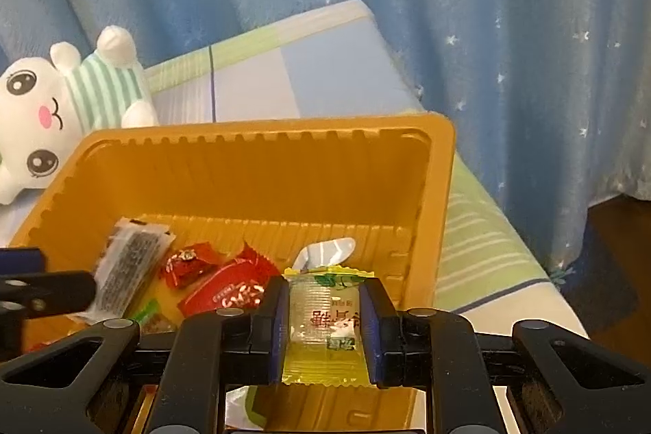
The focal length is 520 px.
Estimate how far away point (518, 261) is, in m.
0.273
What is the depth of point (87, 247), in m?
0.340
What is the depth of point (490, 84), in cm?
81.2
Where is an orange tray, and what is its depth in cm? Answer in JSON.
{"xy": [281, 186], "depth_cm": 32.1}
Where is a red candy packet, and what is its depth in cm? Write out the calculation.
Position in the image: (193, 260)
Opposite edges: (163, 278), (213, 248)
Apparent size = sqrt((213 - 163)^2 + (278 - 248)^2) = 58 px
Physical size: about 3.8 cm
Depth = focal length * physical size / apparent size = 520 * 3.8 / 58 = 34.1 cm
